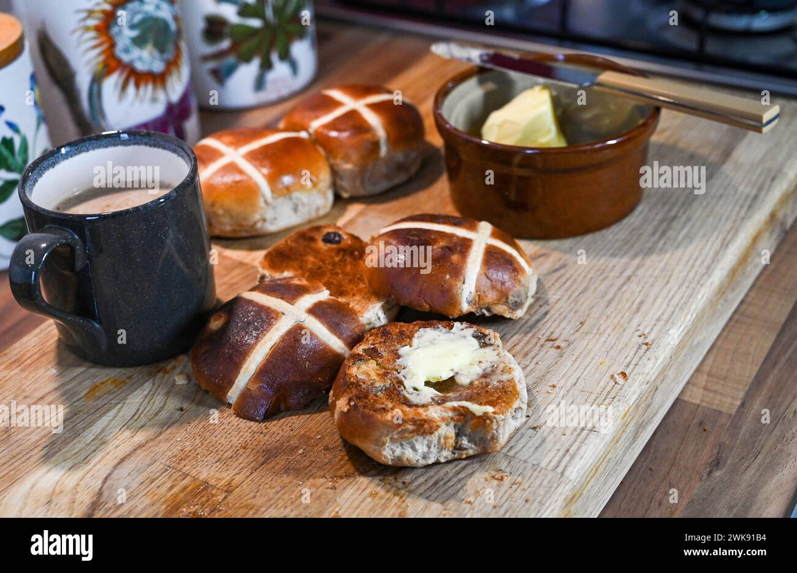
camera to the hot cross bun at (275, 347) distance pls
(in metres)
around 0.582 meters
Give the depth of the knife handle at (693, 100) relative to the camera. (in metres)
around 0.648 meters
Depth reading at the butter knife, in metres?
around 0.667 meters
If I'm looking through this camera, how far away is the dark blue ceramic mug, in metres?
around 0.573 meters
Estimate the camera's range to the toasted hot cross bun half at (427, 406). (in metres)
around 0.550 meters
How far away does the brown ceramic butter dish sit from the point where this was shot, in metres?
around 0.653 meters
So which is further, the surface at (338, 116) or the surface at (537, 357)?
the surface at (338, 116)
Work out how far the surface at (647, 10) is from the camera's viewpoint. (in metres)
around 0.867 meters
